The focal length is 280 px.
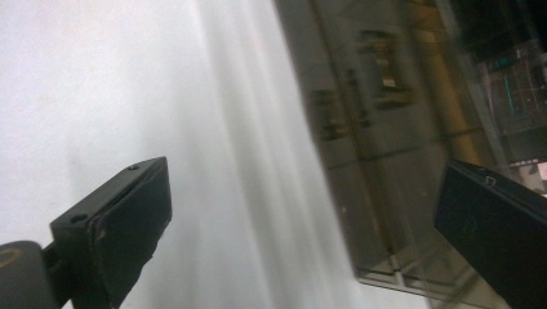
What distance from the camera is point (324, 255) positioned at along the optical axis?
187 mm

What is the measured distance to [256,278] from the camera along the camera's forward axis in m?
0.159

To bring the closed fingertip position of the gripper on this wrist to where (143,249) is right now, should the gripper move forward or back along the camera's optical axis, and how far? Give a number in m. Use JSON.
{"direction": "back", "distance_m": 0.036}

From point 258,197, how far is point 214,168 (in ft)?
0.107

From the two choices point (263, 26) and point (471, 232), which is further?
point (263, 26)

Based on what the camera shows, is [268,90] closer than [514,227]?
No

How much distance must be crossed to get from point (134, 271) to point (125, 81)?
0.110 meters

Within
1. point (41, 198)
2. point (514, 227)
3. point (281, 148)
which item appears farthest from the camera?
point (281, 148)

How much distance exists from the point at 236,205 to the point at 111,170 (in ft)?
0.221

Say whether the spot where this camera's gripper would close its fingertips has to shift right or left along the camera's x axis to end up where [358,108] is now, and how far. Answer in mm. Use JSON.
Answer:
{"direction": "right", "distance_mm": 42}

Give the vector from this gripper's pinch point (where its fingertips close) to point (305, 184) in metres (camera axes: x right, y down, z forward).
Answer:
(0.013, 0.014, 0.079)

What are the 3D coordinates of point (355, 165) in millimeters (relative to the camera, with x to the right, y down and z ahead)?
(52, 7, 178)

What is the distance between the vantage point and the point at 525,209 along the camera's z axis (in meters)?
0.063

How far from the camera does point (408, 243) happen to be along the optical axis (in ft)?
0.523

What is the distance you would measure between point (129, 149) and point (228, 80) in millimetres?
74

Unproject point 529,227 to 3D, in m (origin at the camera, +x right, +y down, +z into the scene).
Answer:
(0.057, 0.016, 0.062)

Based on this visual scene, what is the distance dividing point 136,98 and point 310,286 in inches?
5.95

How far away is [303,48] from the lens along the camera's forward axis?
0.197 m

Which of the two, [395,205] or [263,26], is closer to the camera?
[395,205]

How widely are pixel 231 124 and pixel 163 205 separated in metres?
0.093

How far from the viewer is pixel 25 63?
0.127 metres

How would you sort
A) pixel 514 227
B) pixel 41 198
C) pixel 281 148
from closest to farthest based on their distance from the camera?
pixel 514 227 → pixel 41 198 → pixel 281 148

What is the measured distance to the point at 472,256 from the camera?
0.077m

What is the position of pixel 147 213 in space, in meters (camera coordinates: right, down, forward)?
(-0.035, 0.017, 0.079)

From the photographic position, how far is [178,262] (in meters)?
0.141

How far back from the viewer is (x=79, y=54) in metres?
0.139

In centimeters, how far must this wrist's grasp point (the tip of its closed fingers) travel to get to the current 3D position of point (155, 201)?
5.3
